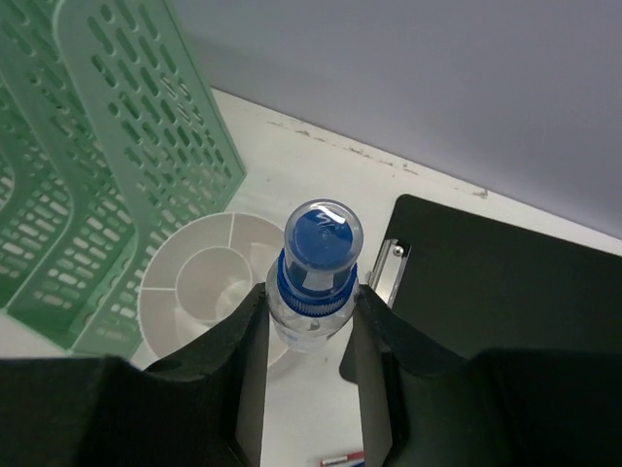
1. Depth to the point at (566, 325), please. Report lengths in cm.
37.6 centimeters
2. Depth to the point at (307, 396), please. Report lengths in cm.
36.9 centimeters
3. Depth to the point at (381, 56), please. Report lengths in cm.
35.7 centimeters
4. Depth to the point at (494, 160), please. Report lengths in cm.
39.9 centimeters
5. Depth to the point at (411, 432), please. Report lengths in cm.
6.1 centimeters
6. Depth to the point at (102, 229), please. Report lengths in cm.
40.2 centimeters
